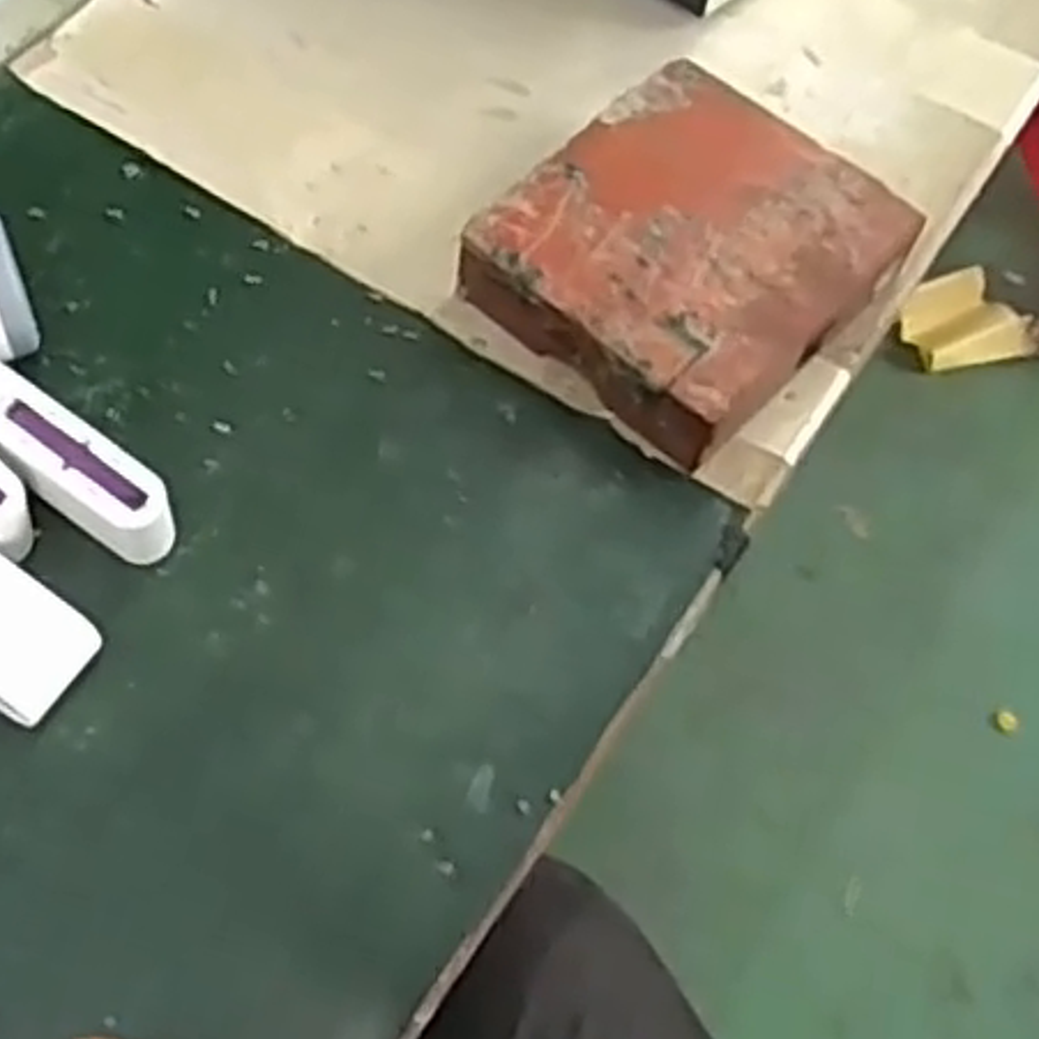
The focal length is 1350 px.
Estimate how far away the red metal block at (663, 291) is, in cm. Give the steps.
Edge pixels: (558, 149), (819, 352)
True size ≈ 13.6 cm
Size in the image = √((819 − 558)² + (352 − 149)²) = 331 px
Depth = focal length × true size / size in the image = 1350 × 13.6 / 331 = 55.5 cm
